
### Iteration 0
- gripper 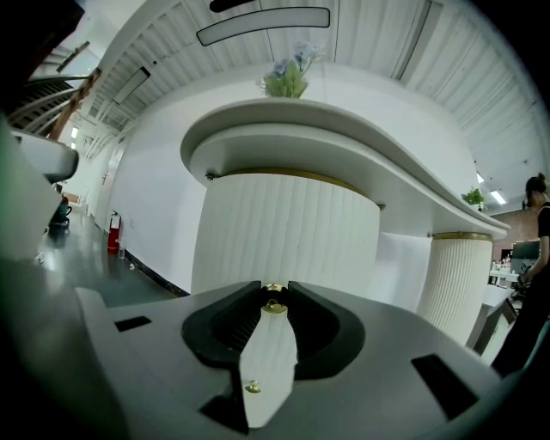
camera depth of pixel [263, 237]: 130 millimeters

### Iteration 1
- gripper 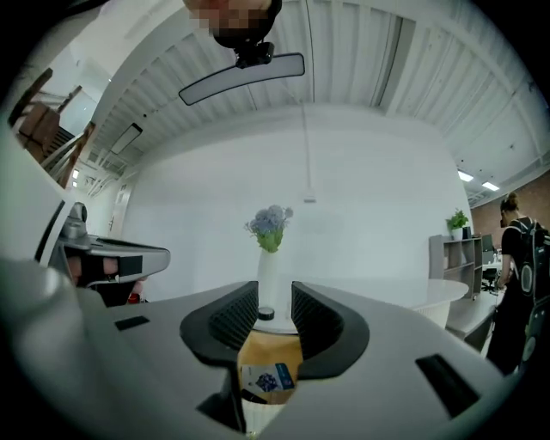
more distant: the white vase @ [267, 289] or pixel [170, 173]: pixel [170, 173]

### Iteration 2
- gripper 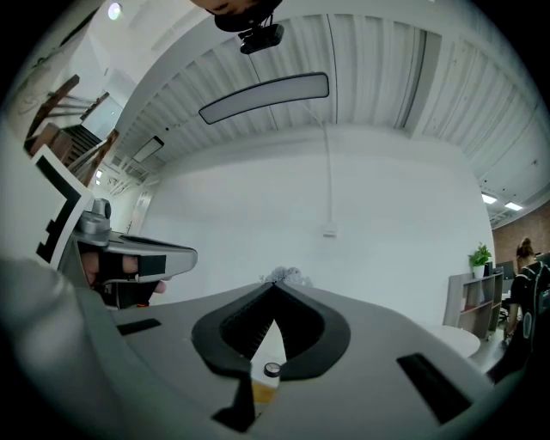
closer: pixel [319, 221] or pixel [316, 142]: pixel [319, 221]
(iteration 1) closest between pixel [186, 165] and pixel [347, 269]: pixel [347, 269]
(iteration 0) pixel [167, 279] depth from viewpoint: 786 millimeters
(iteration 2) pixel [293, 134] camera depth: 1365 millimeters
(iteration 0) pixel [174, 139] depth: 987 millimeters
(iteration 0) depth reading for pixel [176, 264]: 794 millimeters
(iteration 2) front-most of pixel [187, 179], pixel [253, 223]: pixel [253, 223]
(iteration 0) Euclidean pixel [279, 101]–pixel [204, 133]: 108 millimeters
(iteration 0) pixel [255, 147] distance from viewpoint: 133 millimeters
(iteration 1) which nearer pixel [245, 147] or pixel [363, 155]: pixel [363, 155]
